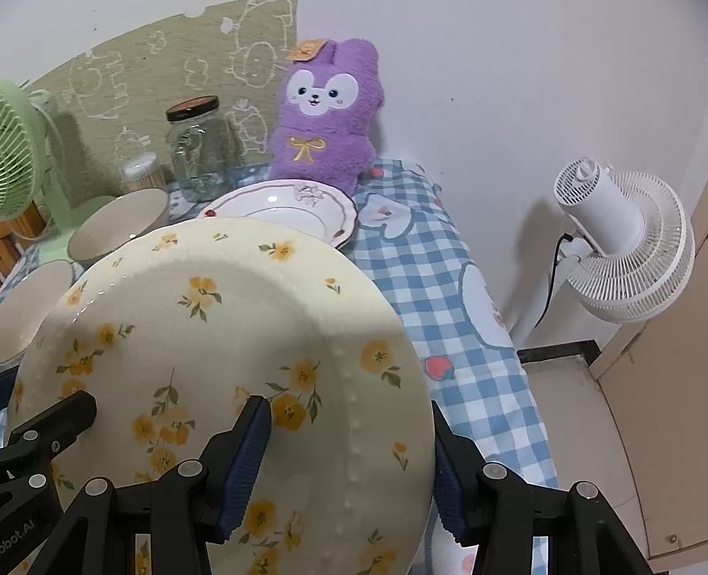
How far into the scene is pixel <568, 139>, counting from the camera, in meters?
0.481 m
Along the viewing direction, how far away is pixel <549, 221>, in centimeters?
61.7 cm
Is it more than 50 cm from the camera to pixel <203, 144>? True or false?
false
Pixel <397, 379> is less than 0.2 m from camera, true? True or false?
true
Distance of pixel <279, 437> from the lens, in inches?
4.4 in
